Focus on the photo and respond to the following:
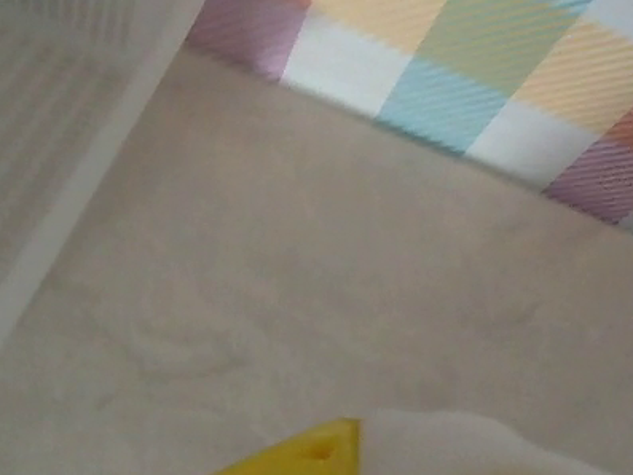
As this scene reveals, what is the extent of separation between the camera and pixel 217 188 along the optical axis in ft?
1.490

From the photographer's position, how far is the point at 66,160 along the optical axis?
1.381 ft

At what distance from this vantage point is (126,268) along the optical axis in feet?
1.331

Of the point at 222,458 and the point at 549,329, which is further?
the point at 549,329

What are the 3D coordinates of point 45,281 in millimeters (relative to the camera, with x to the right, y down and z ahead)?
(-161, 26, 386)

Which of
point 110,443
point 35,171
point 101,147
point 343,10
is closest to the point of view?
point 101,147

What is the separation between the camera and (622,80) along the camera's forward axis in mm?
453

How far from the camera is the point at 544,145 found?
52.3 centimetres

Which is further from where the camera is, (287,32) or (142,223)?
(287,32)

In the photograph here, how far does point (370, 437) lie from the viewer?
0.084 meters

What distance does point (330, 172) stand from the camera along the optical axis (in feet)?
1.622

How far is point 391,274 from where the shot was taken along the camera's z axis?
467 millimetres

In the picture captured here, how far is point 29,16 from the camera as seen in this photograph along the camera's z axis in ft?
1.514

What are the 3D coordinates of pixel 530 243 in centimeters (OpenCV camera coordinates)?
(18.4, 0.5, 52.6)

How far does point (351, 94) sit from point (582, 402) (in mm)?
305

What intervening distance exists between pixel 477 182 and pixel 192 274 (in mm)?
264

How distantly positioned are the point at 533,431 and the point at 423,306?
0.386 ft

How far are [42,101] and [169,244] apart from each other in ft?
0.439

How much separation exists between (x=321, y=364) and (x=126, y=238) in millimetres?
151

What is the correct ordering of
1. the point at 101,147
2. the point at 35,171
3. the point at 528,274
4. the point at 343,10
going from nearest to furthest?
the point at 101,147
the point at 35,171
the point at 343,10
the point at 528,274

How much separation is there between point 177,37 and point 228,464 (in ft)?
0.827

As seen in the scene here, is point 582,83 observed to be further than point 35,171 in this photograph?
Yes

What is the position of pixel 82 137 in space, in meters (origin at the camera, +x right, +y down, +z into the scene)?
(-0.158, -0.068, 0.433)
